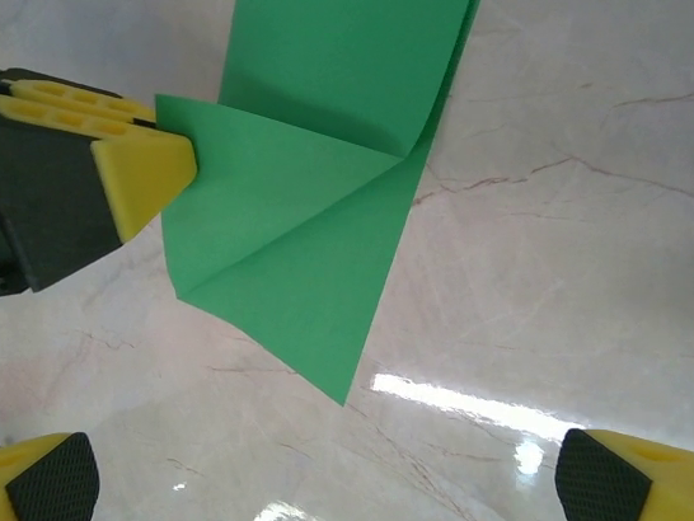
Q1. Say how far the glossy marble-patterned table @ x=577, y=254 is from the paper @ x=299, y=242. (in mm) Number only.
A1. 96

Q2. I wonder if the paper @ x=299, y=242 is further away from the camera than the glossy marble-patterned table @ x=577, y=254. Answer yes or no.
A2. yes

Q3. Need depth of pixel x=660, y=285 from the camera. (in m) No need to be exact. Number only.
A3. 0.12

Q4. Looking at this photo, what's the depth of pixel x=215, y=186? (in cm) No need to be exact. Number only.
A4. 18

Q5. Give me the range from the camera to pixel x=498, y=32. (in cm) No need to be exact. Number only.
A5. 14

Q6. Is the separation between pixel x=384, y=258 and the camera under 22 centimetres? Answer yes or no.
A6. yes

